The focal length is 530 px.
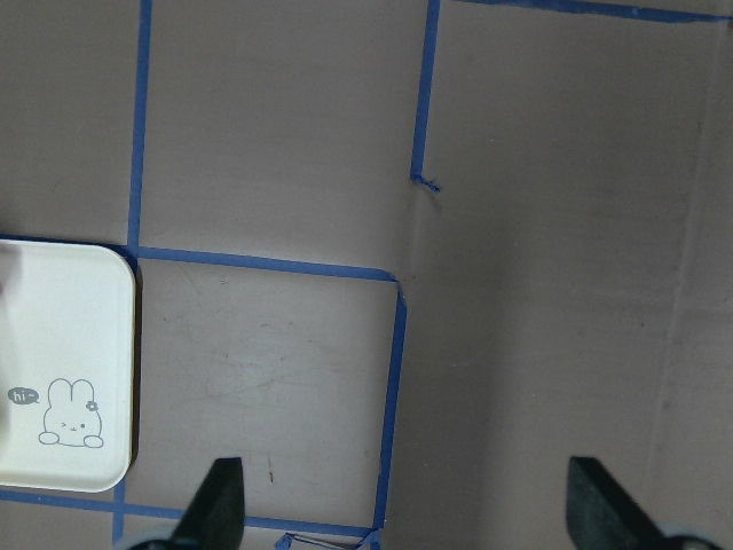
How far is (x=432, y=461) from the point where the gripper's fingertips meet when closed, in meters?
0.345

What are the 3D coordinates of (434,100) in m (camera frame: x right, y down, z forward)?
(0.055, -0.150, 0.452)

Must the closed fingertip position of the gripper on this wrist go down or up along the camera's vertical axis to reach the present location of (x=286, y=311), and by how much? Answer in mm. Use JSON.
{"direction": "up", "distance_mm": 27}

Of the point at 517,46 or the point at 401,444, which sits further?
the point at 401,444

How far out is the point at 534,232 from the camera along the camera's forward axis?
0.462 m

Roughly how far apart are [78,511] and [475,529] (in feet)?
1.213

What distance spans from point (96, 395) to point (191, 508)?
42.0cm

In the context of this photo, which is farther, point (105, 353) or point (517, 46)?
point (105, 353)

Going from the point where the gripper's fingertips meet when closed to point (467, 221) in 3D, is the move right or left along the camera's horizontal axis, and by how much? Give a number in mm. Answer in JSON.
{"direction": "right", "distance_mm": 73}

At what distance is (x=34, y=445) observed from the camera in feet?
1.592

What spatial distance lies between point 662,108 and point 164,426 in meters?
0.519

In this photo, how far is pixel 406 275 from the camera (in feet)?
1.533

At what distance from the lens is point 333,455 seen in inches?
19.08

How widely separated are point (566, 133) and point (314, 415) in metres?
0.331

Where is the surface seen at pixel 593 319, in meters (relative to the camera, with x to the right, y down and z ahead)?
(0.198, 0.037, 0.469)

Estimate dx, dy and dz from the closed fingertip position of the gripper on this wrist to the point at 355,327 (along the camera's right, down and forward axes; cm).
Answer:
(-2.5, -1.3, 31.2)

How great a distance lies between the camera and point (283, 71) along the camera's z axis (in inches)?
17.76

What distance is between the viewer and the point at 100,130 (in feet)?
1.502

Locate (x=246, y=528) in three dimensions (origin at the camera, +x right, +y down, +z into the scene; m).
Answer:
(-0.114, 0.233, 0.493)

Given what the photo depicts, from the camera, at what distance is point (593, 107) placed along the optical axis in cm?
45.1

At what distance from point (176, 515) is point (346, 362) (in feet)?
0.704

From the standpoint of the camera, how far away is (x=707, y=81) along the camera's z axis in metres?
0.448

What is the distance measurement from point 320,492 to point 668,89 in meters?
0.466

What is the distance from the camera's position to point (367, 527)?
1.612 ft
